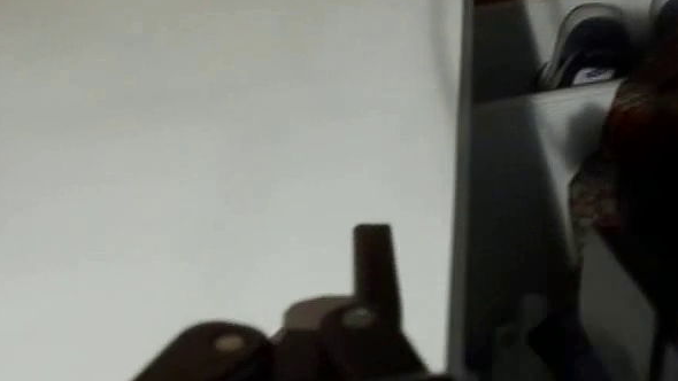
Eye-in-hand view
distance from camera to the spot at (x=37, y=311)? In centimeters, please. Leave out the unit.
45.8

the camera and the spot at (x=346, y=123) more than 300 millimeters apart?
yes

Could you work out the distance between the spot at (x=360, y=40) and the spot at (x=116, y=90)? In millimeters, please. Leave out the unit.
198

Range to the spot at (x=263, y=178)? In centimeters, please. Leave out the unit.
48.6

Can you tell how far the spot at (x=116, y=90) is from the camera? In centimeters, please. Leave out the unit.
64.4

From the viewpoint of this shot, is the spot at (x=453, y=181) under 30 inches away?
yes

